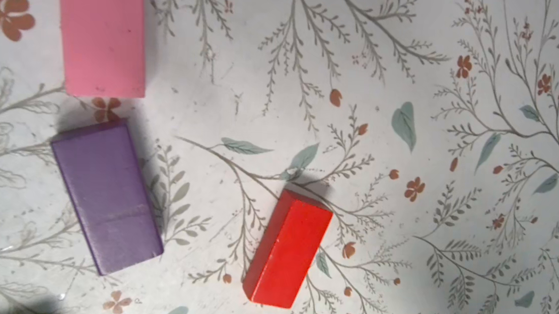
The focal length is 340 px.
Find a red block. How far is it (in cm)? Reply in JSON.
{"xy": [286, 249], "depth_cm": 18.5}
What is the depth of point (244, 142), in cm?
17.4
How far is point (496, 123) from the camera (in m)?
0.246
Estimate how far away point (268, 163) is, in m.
0.183
